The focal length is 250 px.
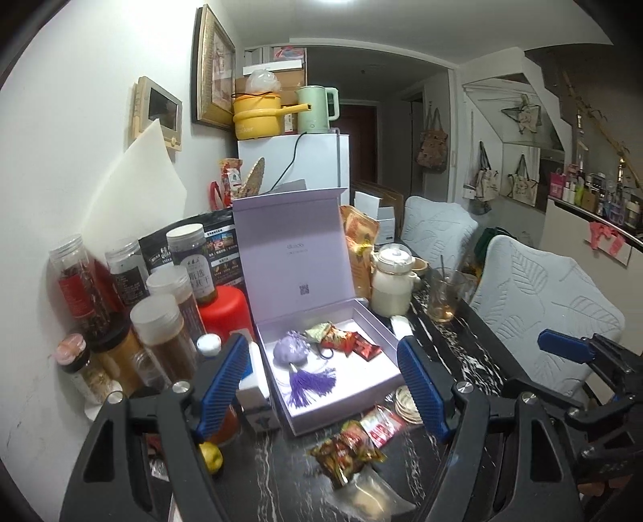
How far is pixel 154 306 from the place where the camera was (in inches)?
8.66

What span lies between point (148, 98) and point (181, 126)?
19.3 cm

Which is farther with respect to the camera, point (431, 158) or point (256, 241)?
point (431, 158)

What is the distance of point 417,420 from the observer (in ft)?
0.995

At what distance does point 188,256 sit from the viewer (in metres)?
0.308

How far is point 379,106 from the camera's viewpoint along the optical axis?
320.3cm

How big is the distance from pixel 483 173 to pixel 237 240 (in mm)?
2112

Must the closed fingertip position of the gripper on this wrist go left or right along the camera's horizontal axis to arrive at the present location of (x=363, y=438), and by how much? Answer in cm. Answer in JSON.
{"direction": "right", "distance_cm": 5.3}

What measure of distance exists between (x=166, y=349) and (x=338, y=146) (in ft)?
3.502

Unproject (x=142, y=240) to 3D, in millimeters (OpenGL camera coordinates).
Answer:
(-302, 53, -339)

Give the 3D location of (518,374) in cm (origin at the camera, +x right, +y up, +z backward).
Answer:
(40.3, -21.0, -34.8)

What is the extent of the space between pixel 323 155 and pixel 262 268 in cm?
78.0

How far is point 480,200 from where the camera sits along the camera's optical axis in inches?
71.21

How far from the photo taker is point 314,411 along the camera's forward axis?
11.65 inches

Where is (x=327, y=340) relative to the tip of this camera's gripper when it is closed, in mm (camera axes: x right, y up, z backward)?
(14, -99, -340)

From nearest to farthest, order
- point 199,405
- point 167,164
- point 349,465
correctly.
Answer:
point 199,405 → point 349,465 → point 167,164

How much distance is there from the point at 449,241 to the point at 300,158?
72.2cm

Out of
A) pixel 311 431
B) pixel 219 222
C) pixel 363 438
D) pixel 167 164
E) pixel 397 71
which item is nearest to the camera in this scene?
pixel 363 438

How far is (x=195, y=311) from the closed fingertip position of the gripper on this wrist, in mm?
227

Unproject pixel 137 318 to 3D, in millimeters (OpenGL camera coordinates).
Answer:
(-188, -48, -200)

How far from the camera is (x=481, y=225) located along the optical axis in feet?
6.354

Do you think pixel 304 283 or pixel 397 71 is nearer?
pixel 304 283

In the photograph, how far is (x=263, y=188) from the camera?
1066 millimetres

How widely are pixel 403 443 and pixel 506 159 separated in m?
2.557

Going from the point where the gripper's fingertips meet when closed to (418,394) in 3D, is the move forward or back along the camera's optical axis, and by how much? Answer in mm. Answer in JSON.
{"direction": "back", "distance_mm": 48}

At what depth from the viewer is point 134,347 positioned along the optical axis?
0.913 feet
